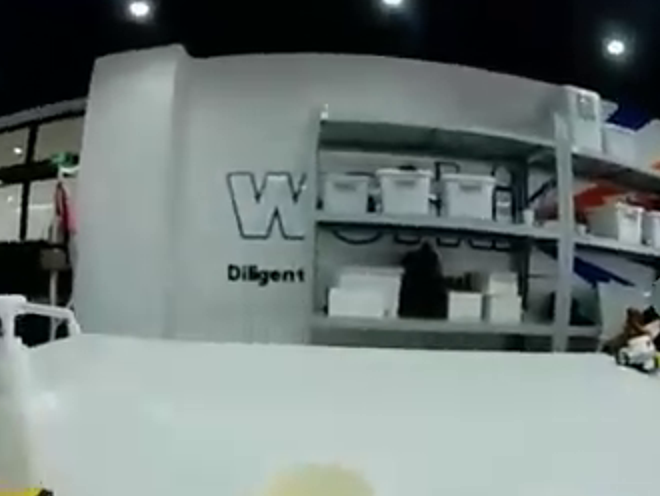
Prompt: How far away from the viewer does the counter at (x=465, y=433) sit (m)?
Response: roughly 0.531 m

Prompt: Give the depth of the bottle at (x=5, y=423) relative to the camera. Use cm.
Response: roughly 20.2 cm

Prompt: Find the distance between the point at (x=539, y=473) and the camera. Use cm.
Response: roughly 39.4 cm

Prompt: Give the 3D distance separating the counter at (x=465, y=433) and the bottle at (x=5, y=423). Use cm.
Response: roughly 54.5 cm

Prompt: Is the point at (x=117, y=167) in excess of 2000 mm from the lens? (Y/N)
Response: Y

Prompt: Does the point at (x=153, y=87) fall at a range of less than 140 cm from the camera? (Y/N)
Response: N

